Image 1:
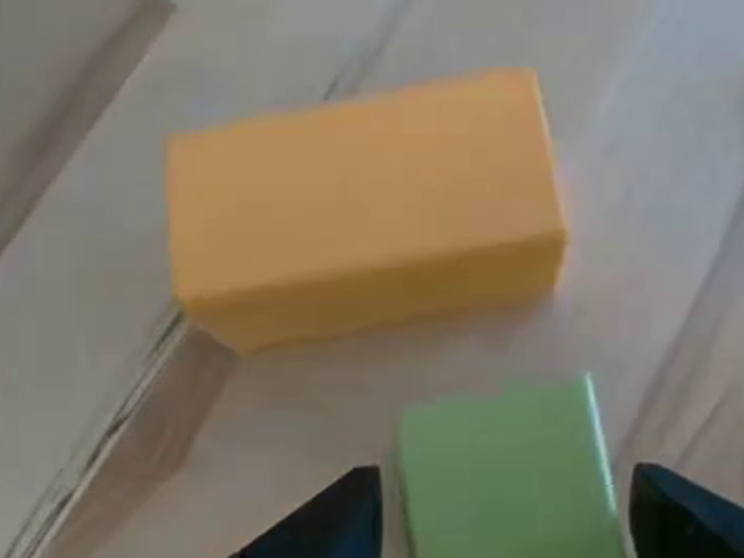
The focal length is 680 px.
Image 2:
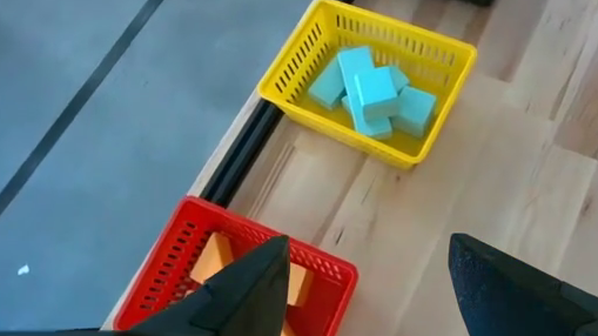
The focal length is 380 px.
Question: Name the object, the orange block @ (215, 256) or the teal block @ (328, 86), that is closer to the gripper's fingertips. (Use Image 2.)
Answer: The orange block

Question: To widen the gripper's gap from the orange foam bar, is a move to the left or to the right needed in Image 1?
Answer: Right

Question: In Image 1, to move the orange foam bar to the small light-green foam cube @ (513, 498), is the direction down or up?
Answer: Down

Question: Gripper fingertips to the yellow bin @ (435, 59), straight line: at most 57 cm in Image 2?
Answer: Yes

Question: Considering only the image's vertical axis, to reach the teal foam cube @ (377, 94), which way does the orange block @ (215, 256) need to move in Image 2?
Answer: Up

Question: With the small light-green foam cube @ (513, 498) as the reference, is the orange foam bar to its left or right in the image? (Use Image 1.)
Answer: Left

